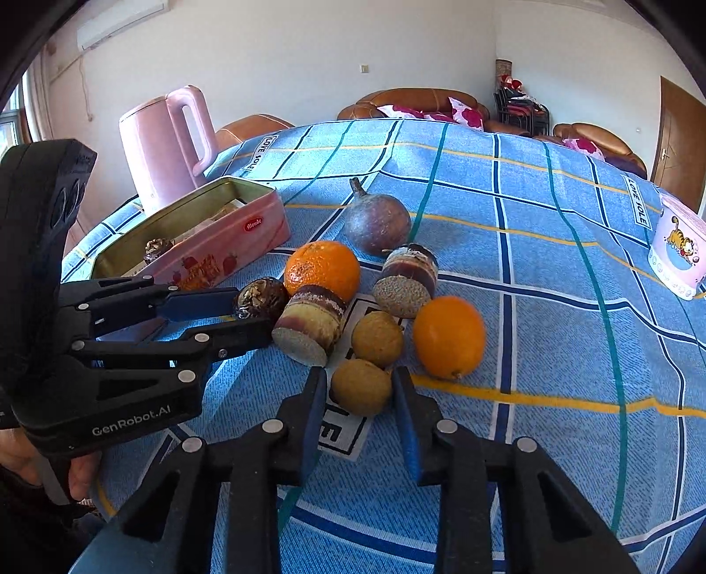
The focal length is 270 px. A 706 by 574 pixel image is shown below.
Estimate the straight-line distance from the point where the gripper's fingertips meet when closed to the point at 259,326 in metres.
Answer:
0.059

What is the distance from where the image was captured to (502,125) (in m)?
2.412

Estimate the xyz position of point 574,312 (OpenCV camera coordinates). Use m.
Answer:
(0.143, 0.005, 0.135)

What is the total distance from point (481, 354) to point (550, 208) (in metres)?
0.239

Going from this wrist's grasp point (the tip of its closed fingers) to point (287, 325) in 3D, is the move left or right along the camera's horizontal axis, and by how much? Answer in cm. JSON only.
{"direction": "left", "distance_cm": 3.3}

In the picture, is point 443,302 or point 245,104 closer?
point 443,302

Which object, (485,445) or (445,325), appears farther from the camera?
(445,325)

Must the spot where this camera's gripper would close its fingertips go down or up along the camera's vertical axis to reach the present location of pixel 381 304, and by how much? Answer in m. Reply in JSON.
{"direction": "up", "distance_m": 0.036}

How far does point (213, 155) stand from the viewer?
1.169ft

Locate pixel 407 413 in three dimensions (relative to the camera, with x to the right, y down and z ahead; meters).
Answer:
(0.017, 0.037, 0.084)

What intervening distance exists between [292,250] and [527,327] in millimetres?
185

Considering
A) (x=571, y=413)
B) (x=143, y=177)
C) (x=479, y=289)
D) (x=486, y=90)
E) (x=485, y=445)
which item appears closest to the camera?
(x=485, y=445)

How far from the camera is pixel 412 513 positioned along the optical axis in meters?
0.082

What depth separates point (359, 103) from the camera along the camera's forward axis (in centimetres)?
203.6

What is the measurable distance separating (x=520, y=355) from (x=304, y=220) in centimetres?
22.0

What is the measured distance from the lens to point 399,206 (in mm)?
177

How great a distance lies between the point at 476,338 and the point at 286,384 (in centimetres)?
9.4

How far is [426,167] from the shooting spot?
0.290 meters

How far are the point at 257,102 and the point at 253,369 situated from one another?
96.10 inches

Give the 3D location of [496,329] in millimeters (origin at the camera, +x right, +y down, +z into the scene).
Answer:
(79, 14, 139)

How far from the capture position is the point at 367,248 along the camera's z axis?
0.608ft

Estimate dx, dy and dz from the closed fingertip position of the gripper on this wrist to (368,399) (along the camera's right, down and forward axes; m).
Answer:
(0.004, 0.003, -0.023)

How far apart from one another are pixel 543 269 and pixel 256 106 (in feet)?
8.024

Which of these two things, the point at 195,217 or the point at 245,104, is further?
the point at 245,104

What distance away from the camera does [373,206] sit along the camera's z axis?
17.4 cm

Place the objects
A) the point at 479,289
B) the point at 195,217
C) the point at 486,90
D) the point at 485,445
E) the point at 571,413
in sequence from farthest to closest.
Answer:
1. the point at 486,90
2. the point at 195,217
3. the point at 479,289
4. the point at 571,413
5. the point at 485,445

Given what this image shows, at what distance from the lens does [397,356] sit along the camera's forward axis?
0.124 meters
